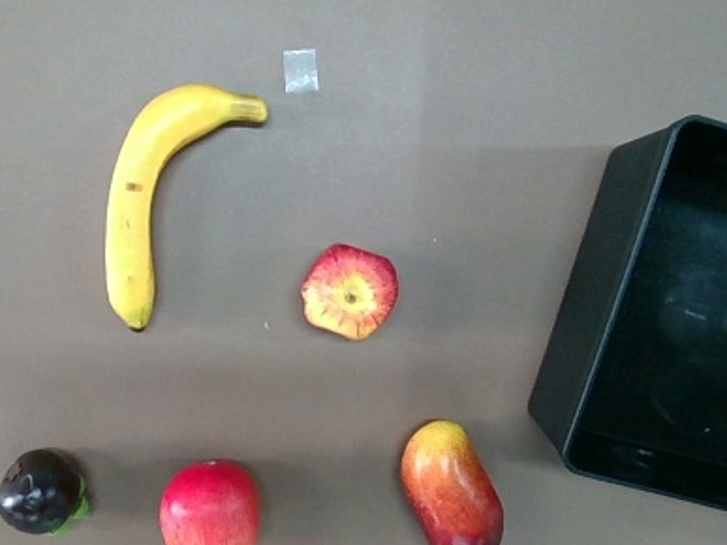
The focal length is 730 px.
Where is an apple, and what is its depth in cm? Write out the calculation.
Pixel: (352, 290)
Edges: (306, 275), (392, 307)
Size in pixels = sqrt((392 - 306)**2 + (307 - 275)**2) = 92 px
Real size ~ 6.3 cm
Depth = focal length * real size / size in pixels = 730 * 6.3 / 92 = 50.0 cm
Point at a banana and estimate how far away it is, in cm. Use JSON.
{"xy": [188, 111], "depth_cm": 50.8}
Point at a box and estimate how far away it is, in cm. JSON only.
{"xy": [707, 371], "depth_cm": 57.5}
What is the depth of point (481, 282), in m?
0.562
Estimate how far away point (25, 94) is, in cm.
53.3
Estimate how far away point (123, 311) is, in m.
0.531
